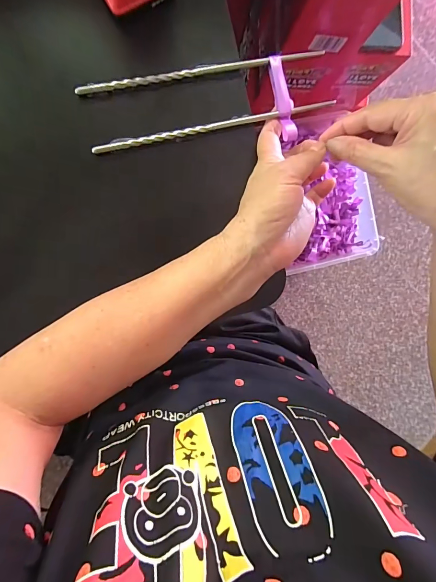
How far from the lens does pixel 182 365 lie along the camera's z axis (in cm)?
36.6

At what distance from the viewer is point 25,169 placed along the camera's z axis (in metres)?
0.284

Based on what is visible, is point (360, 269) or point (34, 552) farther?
point (360, 269)

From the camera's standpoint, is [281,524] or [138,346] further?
[138,346]

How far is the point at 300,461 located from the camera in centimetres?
21.3

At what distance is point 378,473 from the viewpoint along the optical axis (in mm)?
213

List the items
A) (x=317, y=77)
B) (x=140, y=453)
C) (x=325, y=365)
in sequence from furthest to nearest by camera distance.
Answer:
(x=325, y=365) > (x=317, y=77) > (x=140, y=453)

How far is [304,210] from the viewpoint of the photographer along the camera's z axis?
0.289 m

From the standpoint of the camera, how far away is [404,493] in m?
0.199

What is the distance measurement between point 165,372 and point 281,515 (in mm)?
196

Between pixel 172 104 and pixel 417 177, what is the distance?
212 mm

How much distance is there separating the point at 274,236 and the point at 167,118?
156 mm

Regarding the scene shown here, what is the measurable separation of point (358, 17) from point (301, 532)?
0.530 meters

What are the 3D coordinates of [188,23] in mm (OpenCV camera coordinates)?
(-27, -248, 303)

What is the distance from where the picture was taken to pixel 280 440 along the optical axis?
0.749 ft

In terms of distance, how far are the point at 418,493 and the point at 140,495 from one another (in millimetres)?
169

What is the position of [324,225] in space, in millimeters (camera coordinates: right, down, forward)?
(223, -139, 686)

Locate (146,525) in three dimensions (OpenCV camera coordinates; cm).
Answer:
(-4.0, 13.2, 18.4)

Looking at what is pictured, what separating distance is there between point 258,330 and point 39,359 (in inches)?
11.14

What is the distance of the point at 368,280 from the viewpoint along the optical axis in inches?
45.63

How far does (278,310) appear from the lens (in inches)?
43.79

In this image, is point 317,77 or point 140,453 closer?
point 140,453

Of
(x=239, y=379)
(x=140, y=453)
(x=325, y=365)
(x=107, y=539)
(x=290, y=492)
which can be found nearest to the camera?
(x=107, y=539)
